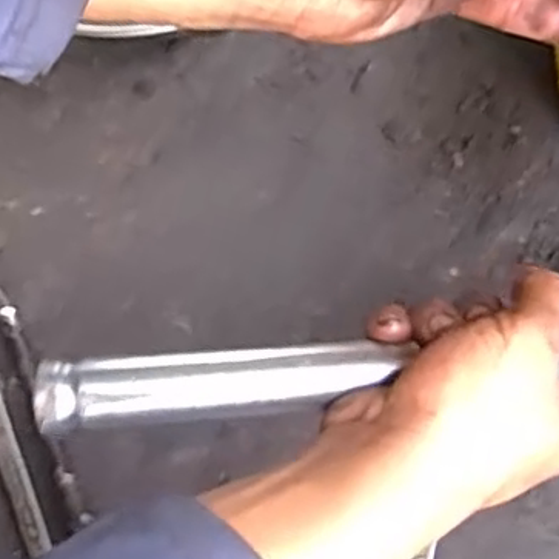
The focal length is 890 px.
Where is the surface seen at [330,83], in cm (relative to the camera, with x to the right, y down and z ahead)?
(3.0, -11.3, 52.6)

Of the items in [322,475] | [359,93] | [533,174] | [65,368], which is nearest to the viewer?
[322,475]

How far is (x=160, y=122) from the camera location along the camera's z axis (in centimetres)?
52.8

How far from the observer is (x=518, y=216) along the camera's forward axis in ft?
1.51

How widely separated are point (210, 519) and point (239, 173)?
267 millimetres

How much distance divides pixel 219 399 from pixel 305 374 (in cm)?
3.1

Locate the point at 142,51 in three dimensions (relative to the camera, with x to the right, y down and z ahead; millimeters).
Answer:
(-80, -135, 557)

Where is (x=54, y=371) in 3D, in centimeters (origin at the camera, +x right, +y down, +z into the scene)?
(-7.6, 3.2, 31.3)

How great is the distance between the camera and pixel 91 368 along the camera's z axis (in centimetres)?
31.5

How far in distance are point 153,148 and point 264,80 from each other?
0.08 metres

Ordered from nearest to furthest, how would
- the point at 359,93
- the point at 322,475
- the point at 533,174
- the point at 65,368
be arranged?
the point at 322,475
the point at 65,368
the point at 533,174
the point at 359,93

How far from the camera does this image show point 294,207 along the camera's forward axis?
0.48 m

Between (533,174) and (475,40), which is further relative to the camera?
(475,40)

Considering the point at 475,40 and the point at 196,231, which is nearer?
the point at 196,231

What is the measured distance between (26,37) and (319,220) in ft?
0.76

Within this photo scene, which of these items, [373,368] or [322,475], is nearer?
[322,475]

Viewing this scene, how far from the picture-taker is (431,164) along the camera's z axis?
1.589ft

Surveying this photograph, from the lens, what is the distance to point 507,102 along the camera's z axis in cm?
50.2

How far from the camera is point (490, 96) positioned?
507 mm

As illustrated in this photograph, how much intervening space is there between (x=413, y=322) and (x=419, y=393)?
0.04 m

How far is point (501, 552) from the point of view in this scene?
0.36m

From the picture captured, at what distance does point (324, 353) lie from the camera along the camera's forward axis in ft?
1.05
